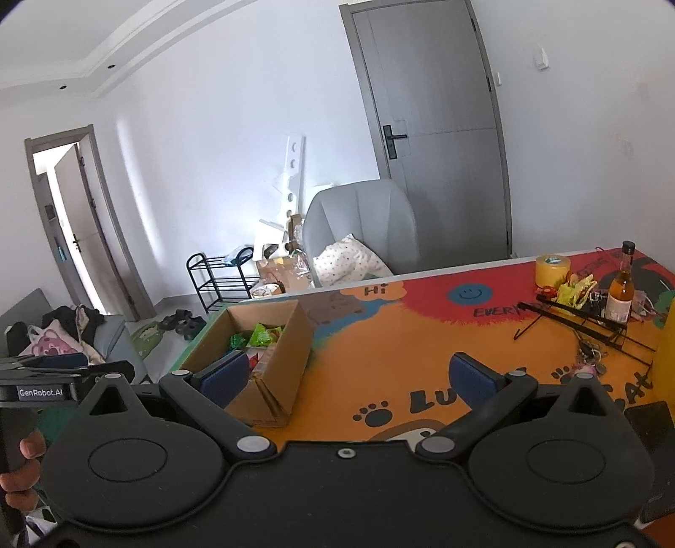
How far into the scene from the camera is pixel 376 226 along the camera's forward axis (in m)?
1.298

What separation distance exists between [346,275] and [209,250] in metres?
1.776

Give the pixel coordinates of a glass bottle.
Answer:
[620,291]

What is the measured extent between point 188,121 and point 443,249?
2.248m

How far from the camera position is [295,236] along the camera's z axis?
2.124 m

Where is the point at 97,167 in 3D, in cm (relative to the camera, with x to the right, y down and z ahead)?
(-234.0, -104.9, 214.2)

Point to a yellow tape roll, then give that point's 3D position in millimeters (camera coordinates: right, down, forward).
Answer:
(553,270), at (416, -17, 539)

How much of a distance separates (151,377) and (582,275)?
240.5 centimetres

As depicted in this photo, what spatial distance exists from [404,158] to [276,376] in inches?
74.92

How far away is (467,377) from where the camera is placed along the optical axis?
0.109 m

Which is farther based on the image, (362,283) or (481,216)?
(481,216)

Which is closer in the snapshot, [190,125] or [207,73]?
[207,73]

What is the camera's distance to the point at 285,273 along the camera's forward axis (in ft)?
6.997

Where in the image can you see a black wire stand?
(573,323)

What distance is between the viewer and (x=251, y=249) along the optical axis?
2.241 metres

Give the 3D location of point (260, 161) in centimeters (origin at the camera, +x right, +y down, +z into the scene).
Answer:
(-63.3, -85.8, 214.8)

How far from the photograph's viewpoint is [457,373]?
4.68 inches

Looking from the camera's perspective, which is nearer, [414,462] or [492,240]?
[414,462]

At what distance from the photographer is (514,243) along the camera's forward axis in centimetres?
200.1

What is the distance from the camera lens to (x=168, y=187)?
2370 millimetres
